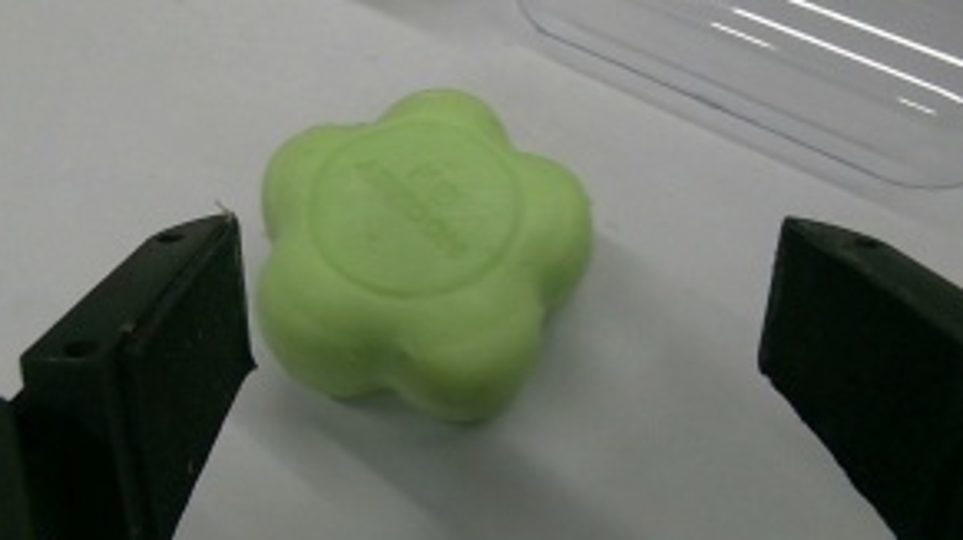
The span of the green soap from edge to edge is 6 cm.
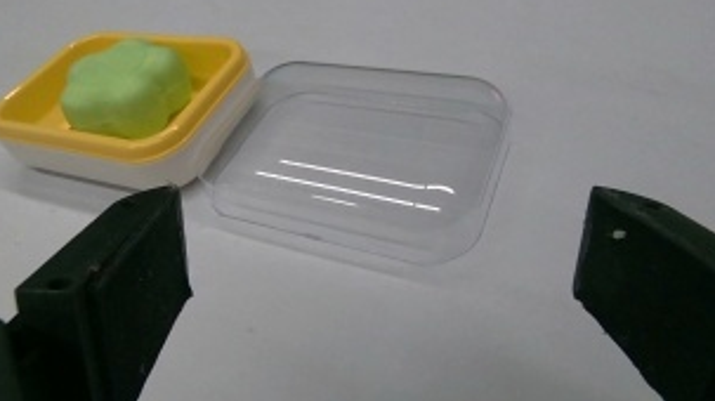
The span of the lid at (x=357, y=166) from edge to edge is 13 cm.
